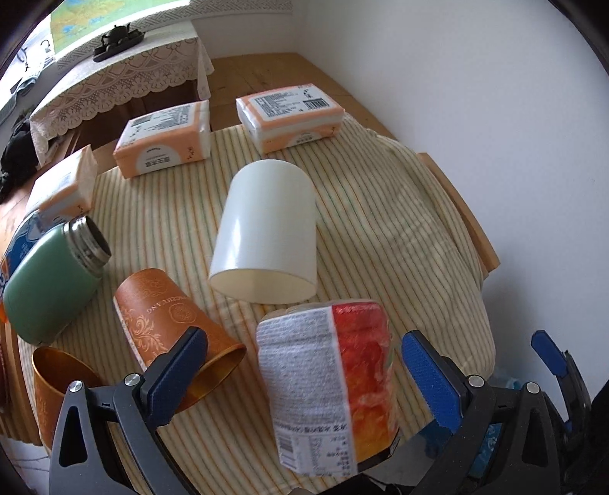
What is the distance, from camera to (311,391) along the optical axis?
0.328 ft

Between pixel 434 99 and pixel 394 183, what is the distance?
68.2 centimetres

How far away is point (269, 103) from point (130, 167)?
18.1cm

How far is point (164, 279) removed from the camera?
15.1cm

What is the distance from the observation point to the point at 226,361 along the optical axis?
0.146 m

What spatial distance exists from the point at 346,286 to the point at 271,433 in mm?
145

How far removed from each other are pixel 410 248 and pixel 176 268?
23.7 cm

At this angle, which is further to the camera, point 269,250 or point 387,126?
point 387,126

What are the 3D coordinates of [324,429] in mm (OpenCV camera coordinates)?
(10, 89, 91)

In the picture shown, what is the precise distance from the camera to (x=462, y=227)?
0.291 meters

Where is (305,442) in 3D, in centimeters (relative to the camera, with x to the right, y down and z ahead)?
(0.0, 10.0, 9.1)

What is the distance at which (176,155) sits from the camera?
0.225 meters

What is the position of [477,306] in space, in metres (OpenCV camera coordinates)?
(0.210, 0.068, 0.225)

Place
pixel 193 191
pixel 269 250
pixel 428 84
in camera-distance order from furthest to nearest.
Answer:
pixel 428 84 → pixel 193 191 → pixel 269 250

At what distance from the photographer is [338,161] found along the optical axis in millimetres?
275

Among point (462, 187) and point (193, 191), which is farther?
point (462, 187)

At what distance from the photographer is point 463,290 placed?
0.226 meters

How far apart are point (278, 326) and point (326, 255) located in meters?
0.115

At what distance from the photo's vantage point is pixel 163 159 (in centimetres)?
22.1

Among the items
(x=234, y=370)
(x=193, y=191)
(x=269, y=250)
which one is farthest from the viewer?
(x=193, y=191)

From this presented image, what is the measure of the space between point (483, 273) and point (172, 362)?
1.266 ft

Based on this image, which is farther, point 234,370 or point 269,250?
point 234,370

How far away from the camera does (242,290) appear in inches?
6.34
